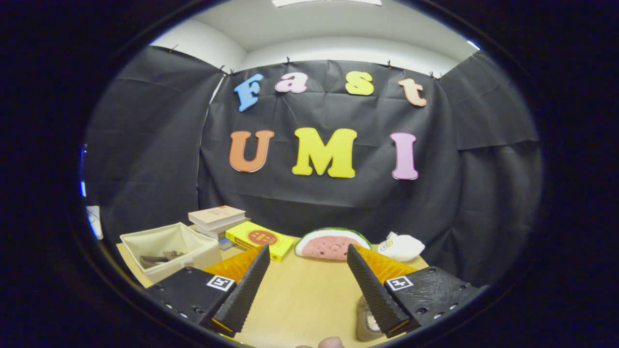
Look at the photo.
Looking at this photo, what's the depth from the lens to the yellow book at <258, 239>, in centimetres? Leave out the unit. 56
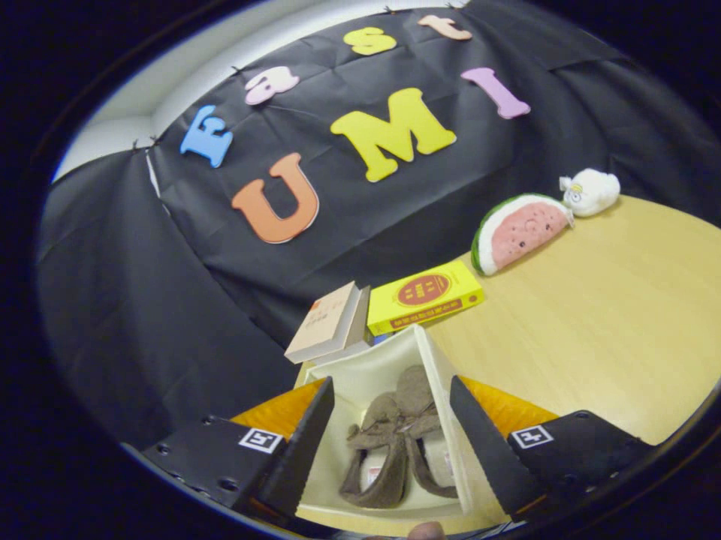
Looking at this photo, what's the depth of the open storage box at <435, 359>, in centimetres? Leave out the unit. 23
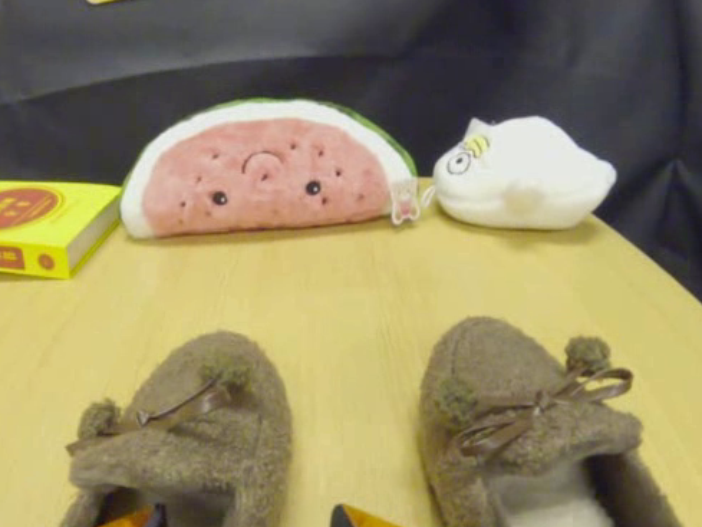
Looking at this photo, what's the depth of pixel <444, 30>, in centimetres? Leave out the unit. 66
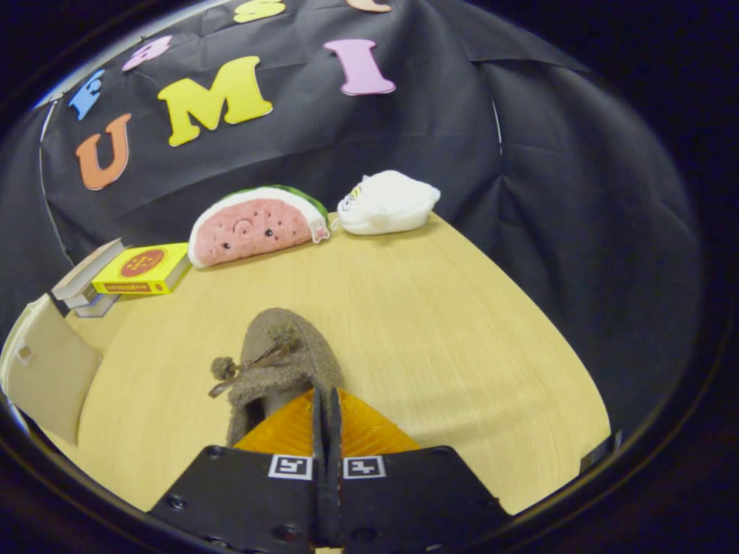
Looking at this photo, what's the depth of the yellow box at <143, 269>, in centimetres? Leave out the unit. 38
